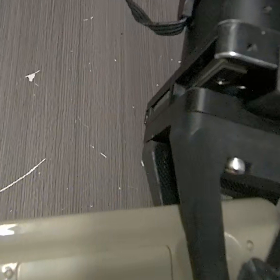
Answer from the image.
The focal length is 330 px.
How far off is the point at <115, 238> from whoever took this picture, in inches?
5.1 in

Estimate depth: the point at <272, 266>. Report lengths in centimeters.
13.5 cm

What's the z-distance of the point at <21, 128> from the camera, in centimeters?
37.6 cm

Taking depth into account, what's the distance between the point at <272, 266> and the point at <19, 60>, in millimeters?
352 mm

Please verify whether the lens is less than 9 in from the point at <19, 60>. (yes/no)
No

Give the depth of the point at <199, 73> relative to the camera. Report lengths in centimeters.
13.7 cm

